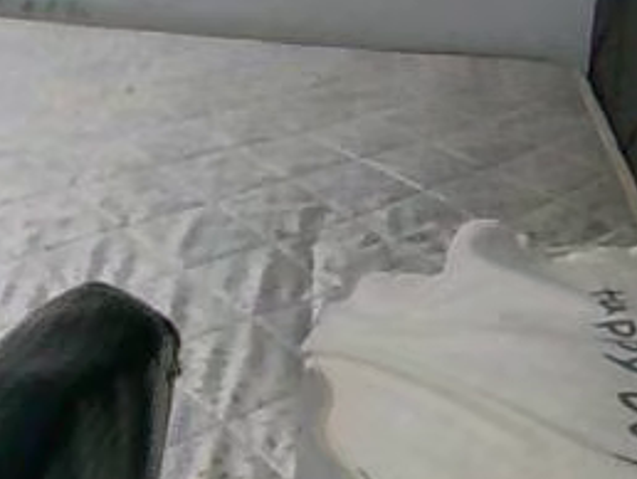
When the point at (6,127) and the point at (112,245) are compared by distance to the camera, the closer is the point at (112,245).
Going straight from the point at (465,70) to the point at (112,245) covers 617mm.
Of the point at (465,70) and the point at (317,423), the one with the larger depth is the point at (465,70).
